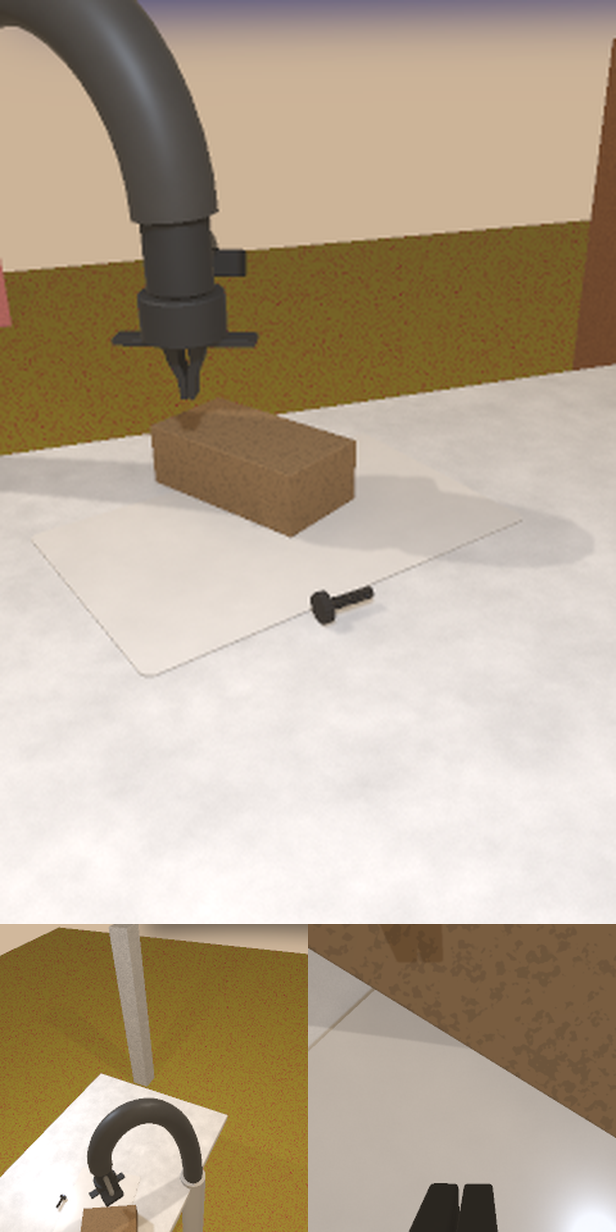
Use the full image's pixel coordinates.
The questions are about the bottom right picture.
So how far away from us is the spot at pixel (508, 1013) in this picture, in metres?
0.139 metres
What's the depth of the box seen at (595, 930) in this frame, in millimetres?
129 millimetres
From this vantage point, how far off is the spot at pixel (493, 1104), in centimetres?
21.3 centimetres
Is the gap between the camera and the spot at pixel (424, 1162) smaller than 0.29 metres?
yep
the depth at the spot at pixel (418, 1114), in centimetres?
21.7 centimetres
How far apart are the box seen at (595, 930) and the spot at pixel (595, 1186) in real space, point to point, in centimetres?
12.7 centimetres
